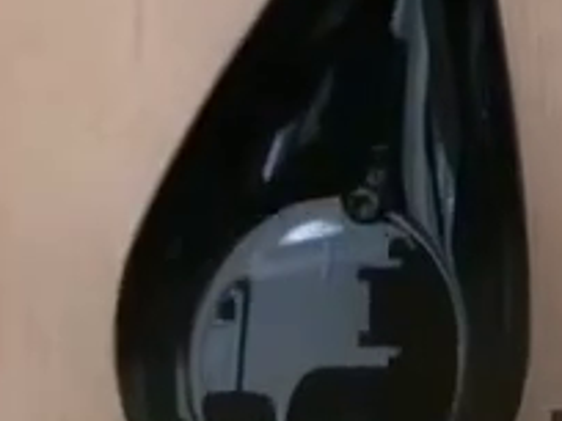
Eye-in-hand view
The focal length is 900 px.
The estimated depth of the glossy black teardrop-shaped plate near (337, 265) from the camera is 9.7 cm.
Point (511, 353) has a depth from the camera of 9.6 cm.
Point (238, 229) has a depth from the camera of 10.0 cm.
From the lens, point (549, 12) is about 11.8 cm away.
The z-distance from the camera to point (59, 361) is 12.8 cm.
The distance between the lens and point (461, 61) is 9.5 cm.
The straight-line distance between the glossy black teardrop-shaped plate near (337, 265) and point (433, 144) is 1.7 cm.
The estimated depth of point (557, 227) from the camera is 11.4 cm.
